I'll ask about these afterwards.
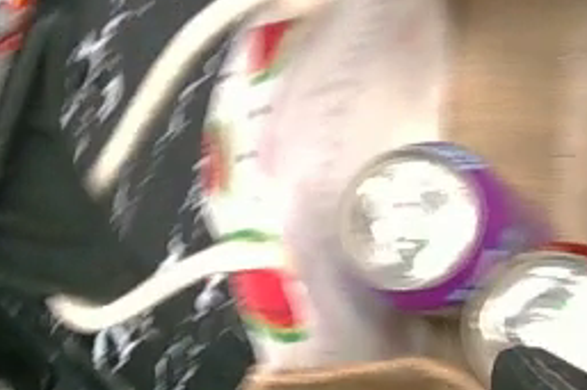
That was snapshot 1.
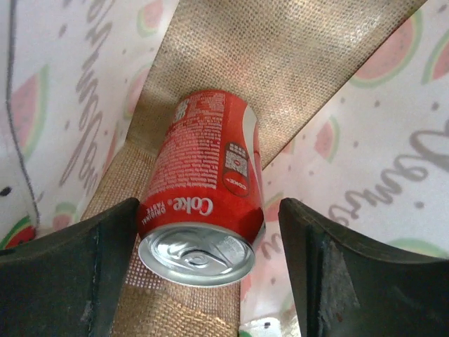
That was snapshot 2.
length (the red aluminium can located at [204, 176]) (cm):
12.2
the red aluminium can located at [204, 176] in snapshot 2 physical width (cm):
6.0
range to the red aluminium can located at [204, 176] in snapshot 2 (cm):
12.8
